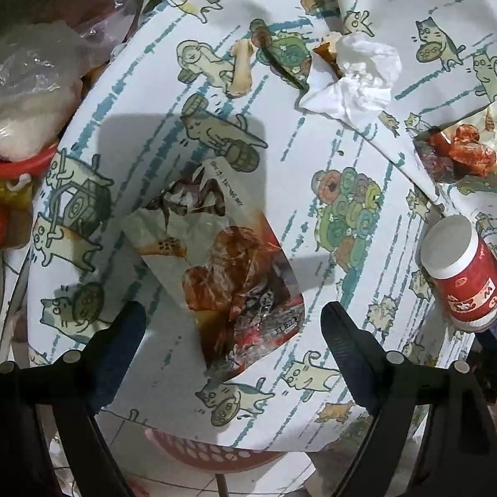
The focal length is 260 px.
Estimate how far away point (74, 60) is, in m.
0.151
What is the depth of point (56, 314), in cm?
11.2
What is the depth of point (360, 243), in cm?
17.3
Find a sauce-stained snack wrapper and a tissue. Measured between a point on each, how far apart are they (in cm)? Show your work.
Sauce-stained snack wrapper: pixel (202, 236), depth ≈ 12.5 cm
Tissue: pixel (356, 98), depth ≈ 14.1 cm
Gap across the image ≈ 13.4 cm
Depth gap = 14.1 - 12.5 = 1.6 cm
Total distance = sqrt(gap across the image^2 + depth gap^2) = sqrt(13.4^2 + 1.6^2) = 13.5 cm
